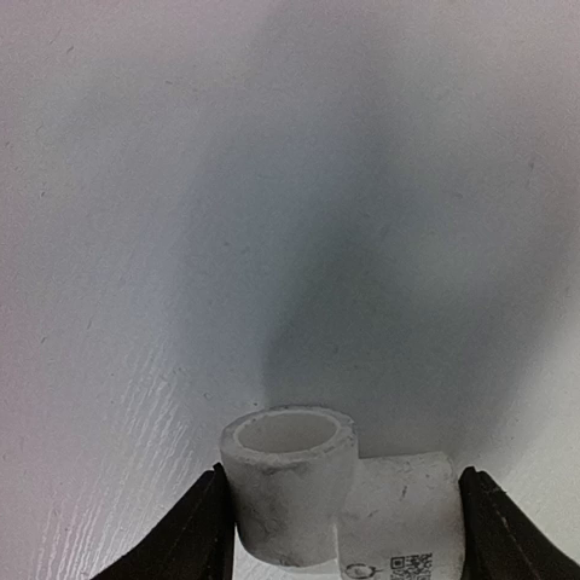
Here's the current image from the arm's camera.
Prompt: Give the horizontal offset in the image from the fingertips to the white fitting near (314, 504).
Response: left by 0.8 cm

